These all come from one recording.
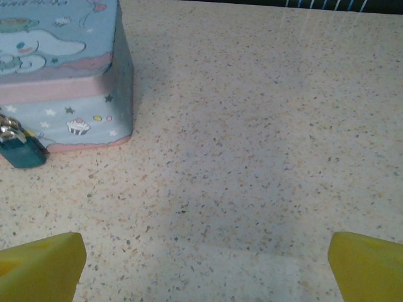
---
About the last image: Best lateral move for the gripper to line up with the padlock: left.
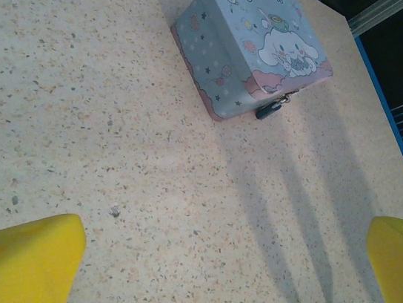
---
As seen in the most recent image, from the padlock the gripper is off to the left.
